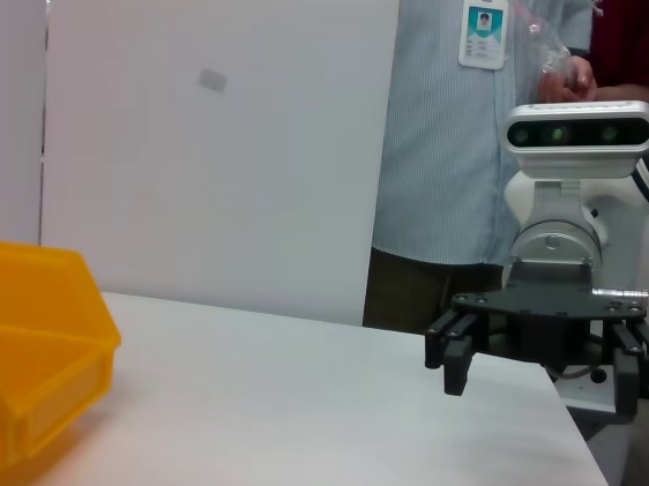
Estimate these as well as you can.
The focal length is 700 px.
(1) does the yellow bin located at column 24, row 365 sit closer to the lens than the surface at column 67, row 158 does
Solution: Yes
(2) What's the z-distance of the surface at column 329, row 249 from the camera (cm)?
Solution: Looks like 83.5 centimetres.
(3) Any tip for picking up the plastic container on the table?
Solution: Grip it by the rim
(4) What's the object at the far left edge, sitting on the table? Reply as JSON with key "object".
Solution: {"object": "yellow-orange plastic bin"}
(5) Is the surface at column 125, row 165 located more distant from the camera compared to the surface at column 330, row 388?
Solution: Yes
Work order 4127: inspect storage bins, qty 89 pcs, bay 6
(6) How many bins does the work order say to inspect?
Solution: The work order says to inspect 89 pcs.
(7) Next: the surface at column 69, row 484 or the person located at column 475, row 134, which is closer to the camera?
Solution: The surface at column 69, row 484 is the nearer one.
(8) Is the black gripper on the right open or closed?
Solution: Open
